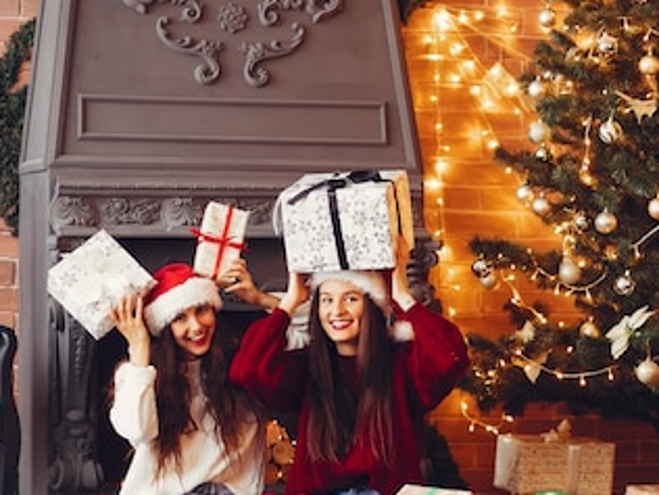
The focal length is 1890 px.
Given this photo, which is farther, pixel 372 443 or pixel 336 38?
pixel 336 38

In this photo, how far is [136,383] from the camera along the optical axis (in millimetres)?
5171

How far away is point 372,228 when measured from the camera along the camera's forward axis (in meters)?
5.23

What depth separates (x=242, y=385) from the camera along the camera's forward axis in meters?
5.27

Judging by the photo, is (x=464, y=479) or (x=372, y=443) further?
(x=464, y=479)

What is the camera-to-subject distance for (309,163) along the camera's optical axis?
6004 millimetres

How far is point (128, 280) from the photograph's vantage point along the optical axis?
5.34 meters

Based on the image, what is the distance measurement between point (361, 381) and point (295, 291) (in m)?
0.33

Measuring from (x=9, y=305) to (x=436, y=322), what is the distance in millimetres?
1843

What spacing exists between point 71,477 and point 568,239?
1.73 m

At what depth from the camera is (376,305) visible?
17.4 feet

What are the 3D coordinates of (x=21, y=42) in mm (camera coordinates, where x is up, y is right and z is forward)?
(689, -1034, 6442)

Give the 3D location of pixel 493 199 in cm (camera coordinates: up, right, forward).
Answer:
(17, 59, 676)

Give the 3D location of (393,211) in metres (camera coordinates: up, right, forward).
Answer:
(0.10, 0.18, 5.27)

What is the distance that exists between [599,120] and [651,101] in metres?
0.18

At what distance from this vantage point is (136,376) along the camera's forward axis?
518cm

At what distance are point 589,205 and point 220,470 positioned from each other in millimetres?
1526

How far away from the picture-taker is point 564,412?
6679 millimetres

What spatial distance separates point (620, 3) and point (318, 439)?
179cm

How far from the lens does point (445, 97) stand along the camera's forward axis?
6.76 meters
